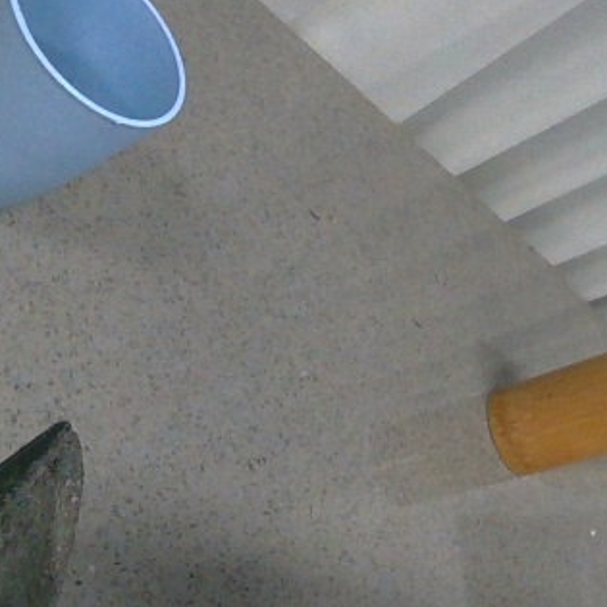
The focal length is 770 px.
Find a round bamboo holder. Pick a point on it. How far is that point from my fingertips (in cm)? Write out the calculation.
Where the fingertips would meet: pixel (401, 451), depth ≈ 10.2 cm
Round bamboo holder: pixel (588, 407), depth ≈ 60.2 cm
Forward = object depth - fingertip depth = 60.2 - 10.2 = 50.0 cm
Right of the fingertips ≈ 19.7 cm
Down from the fingertips ≈ 5.6 cm
Distance = sqrt(forward^2 + right^2 + down^2) = sqrt(50.0^2 + 19.7^2 + 5.6^2) = 54.0 cm
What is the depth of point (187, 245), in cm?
44.1
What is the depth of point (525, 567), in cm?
60.6
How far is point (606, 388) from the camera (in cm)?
59.6
